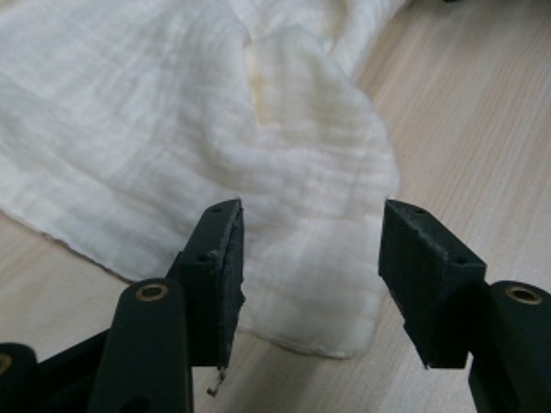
Give me the depth of pixel (138, 128).
(A) 87 mm (B) 286 mm (C) 157 mm
(C)

Which is farther from the spot the photo was taken from, pixel (481, 169) or pixel (451, 326)?
(A) pixel (451, 326) (B) pixel (481, 169)
(B)

depth of pixel (360, 24)
(A) 187 mm (B) 87 mm
(A)

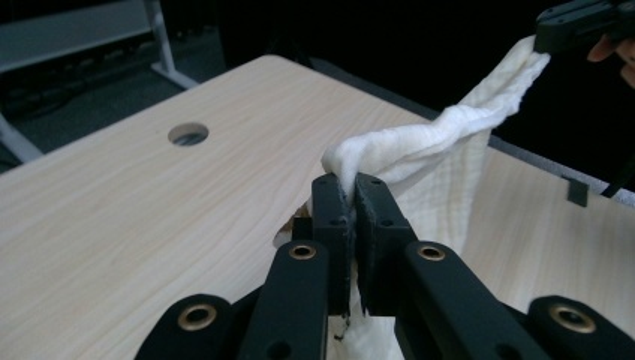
Give me the depth of pixel (116, 29).
(A) 907 mm (B) 549 mm (C) 2473 mm (D) 1497 mm
(D)

Which is farther from the spot the photo was taken from, pixel (523, 164) or pixel (75, 275)?
(A) pixel (523, 164) (B) pixel (75, 275)
(A)

depth of pixel (57, 26)
(A) 1323 mm (B) 2794 mm
(A)

